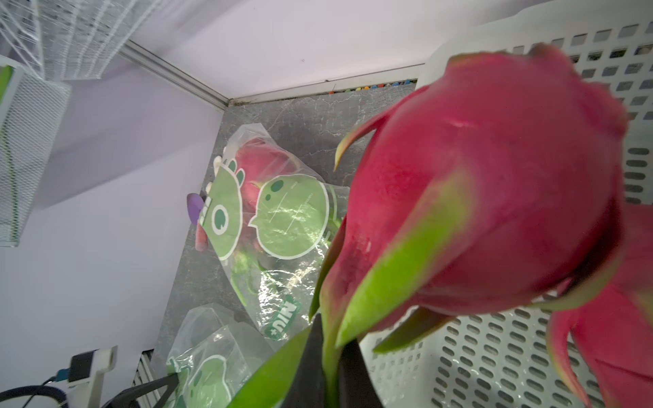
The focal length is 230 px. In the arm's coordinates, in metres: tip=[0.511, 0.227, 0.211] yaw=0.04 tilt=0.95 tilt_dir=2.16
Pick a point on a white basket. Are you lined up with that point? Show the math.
White basket: pixel (479, 364)
Spot straight below the gripper: (435, 296)
Error right in the image ≈ 0.051 m
Error up in the image ≈ -0.005 m
Image right, in the arm's axes = (cos(yaw), sin(yaw)) = (cos(0.04), sin(0.04)) = (0.999, 0.040)
Image up, in the arm's axes = (-sin(yaw), cos(yaw)) = (-0.040, 0.999)
Move = error right · image right + error up · image up = 0.051 · (0.999, 0.040) + (-0.005) · (-0.040, 0.999) = (0.051, -0.003) m
Target = tip + move = (0.511, 0.227) + (0.051, -0.003) = (0.562, 0.224) m
Distance to move = √(0.051² + (-0.003)²) = 0.051 m
Lined up (within 0.02 m)? 0.051 ≥ 0.02, so no
